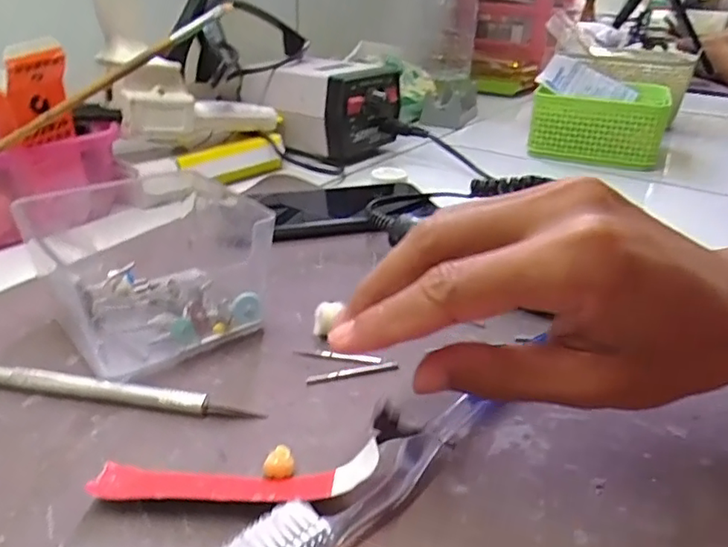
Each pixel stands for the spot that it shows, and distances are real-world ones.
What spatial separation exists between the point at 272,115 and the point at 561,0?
2.311 ft

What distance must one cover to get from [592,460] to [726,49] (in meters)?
1.103

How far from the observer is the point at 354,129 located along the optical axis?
1.835 feet

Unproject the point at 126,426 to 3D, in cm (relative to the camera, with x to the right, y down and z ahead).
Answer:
(-9.6, 6.2, 23.3)

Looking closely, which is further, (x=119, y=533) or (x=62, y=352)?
(x=62, y=352)

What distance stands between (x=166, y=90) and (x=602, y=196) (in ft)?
1.220

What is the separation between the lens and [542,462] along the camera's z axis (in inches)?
8.77

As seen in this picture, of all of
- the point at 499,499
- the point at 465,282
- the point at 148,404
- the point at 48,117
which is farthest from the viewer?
the point at 48,117

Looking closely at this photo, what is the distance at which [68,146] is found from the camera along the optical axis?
391mm

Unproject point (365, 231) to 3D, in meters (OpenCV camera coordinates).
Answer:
(0.001, -0.030, 0.411)

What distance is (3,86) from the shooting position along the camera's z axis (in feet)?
1.118

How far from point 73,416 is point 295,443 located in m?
0.093

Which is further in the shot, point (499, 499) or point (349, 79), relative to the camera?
point (349, 79)

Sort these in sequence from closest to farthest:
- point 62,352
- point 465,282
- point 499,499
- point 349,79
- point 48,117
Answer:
point 465,282
point 499,499
point 62,352
point 48,117
point 349,79

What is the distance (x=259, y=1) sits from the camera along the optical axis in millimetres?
803

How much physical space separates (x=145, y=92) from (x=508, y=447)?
37.0 cm

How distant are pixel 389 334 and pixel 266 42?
1.644 feet

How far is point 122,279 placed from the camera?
0.311 m

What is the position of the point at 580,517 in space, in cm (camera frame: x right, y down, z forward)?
(7.5, 8.5, 20.0)

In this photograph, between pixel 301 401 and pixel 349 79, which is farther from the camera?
pixel 349 79

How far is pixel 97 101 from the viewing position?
46.0cm

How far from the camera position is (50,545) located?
7.23 inches

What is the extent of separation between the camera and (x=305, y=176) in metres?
0.495
